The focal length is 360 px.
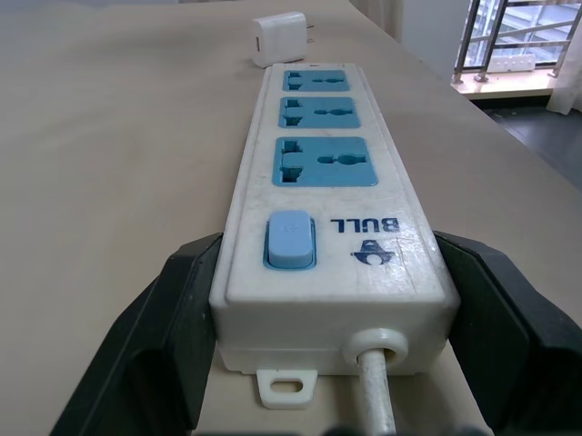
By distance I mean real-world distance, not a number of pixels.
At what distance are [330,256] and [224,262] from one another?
0.026m

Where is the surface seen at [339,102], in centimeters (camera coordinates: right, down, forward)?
(2.2, -5.4, 16.3)

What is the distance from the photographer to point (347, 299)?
3.06 inches

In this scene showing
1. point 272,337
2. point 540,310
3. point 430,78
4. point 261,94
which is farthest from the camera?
point 430,78

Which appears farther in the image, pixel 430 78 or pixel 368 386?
pixel 430 78

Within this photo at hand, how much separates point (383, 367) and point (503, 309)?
0.030 meters

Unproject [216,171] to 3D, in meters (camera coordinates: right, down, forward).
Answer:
(-0.035, -0.023, 0.168)

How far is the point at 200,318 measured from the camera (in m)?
0.074

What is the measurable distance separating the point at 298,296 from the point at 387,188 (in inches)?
1.92

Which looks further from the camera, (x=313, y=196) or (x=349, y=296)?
(x=313, y=196)

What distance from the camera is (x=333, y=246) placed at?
90 mm

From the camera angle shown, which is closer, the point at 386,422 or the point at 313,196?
the point at 386,422

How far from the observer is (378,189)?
10.8 centimetres

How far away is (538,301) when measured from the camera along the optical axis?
0.208 ft

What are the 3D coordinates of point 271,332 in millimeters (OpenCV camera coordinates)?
(-5, 27, 84)

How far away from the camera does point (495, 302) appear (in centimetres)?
6.6

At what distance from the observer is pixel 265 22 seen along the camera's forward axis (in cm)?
27.8

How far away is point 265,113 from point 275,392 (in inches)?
4.40

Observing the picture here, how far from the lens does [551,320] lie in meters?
0.060

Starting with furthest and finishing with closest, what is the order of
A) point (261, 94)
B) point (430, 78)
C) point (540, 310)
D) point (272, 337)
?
1. point (430, 78)
2. point (261, 94)
3. point (272, 337)
4. point (540, 310)

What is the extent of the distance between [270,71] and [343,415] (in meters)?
0.177

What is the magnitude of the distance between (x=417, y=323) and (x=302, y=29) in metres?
0.278

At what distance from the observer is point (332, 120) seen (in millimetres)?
149
